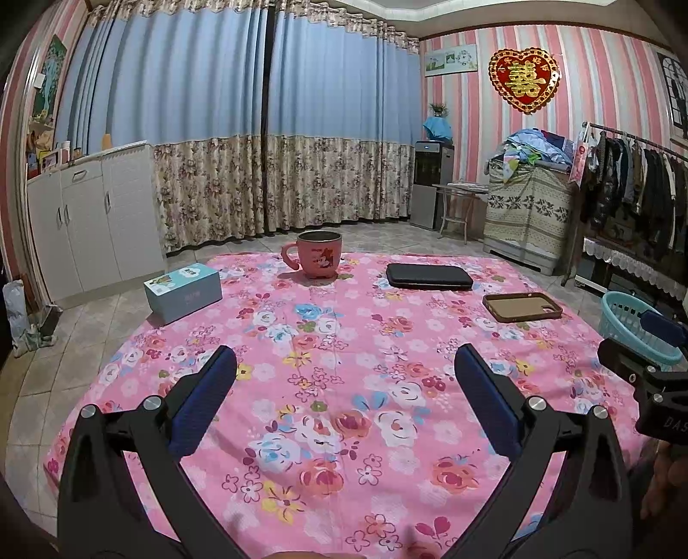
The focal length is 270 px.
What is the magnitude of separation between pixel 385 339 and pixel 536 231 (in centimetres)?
212.8

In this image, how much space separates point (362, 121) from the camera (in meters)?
2.522

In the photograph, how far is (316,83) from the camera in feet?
6.906

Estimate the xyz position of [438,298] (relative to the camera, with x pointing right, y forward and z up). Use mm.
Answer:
(150, 404, -39)

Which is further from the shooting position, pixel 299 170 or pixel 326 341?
pixel 299 170

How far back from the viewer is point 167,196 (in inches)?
69.16

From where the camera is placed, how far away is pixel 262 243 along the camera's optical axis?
7.383ft

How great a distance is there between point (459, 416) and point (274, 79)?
262.8 centimetres

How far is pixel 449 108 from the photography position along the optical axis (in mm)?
2530

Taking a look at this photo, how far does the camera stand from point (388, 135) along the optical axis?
2.721 meters

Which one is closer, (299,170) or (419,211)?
(299,170)

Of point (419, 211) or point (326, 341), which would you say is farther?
point (419, 211)

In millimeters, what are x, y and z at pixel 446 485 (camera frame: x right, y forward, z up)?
(72, 132, -149)

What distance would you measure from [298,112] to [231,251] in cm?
142.2

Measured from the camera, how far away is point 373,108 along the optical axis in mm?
2518

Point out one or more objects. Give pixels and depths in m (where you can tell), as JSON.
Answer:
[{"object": "basket", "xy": [632, 318]}, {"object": "black case", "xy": [428, 275], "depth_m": 0.453}, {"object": "pink mug", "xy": [318, 254], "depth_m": 0.437}, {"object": "brown phone case", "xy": [523, 308], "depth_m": 0.363}, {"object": "pink floral tablecloth", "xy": [344, 336], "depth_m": 0.313}, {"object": "teal box", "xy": [183, 293], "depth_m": 0.322}]

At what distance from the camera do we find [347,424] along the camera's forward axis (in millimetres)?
193

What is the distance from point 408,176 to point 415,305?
299.4cm
